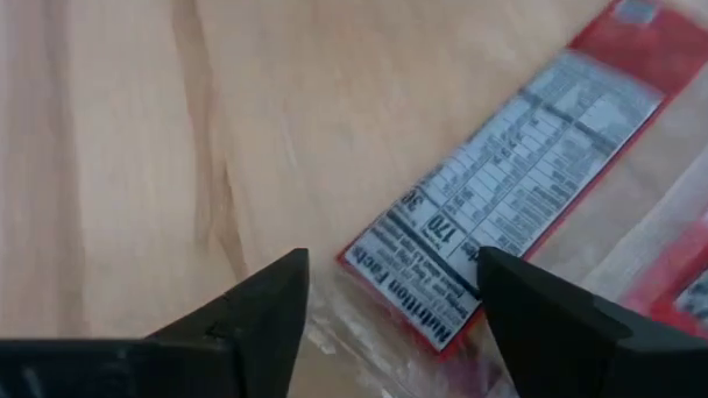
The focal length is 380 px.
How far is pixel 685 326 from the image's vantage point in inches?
4.11

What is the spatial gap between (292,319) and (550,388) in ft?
0.18

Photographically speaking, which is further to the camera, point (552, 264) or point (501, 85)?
point (501, 85)

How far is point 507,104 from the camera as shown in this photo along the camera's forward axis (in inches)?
4.91

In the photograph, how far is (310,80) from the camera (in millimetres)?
138

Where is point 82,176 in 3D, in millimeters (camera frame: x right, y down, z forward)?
(-91, -8, 125)

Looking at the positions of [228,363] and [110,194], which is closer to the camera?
[228,363]

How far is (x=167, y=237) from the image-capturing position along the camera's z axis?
119 mm

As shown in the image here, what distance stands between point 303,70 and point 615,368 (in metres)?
0.12

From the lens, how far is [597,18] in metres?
0.14

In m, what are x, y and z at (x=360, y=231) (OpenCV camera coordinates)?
(0.002, 0.010, 0.121)

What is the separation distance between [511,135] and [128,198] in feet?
0.42

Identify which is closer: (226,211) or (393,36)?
(226,211)

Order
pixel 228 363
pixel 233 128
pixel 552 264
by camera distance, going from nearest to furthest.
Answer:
pixel 228 363
pixel 552 264
pixel 233 128

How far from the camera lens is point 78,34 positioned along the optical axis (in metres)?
0.14

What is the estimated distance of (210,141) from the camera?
0.13m

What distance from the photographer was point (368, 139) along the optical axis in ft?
0.43

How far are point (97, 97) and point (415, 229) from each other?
0.12 metres

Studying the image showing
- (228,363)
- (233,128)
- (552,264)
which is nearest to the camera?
(228,363)

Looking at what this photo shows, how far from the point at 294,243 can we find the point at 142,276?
0.05 m

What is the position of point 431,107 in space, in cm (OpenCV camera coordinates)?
(2.8, -3.3, 13.6)

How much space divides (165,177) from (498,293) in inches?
4.27

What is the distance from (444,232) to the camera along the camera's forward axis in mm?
112
